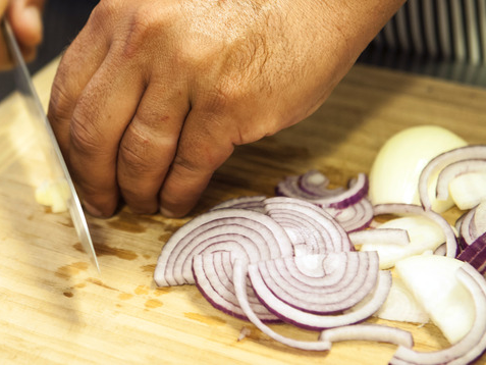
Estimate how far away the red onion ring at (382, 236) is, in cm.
74.7
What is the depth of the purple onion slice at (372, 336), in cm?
70.6
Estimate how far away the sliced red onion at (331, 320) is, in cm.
71.2
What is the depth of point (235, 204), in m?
0.771
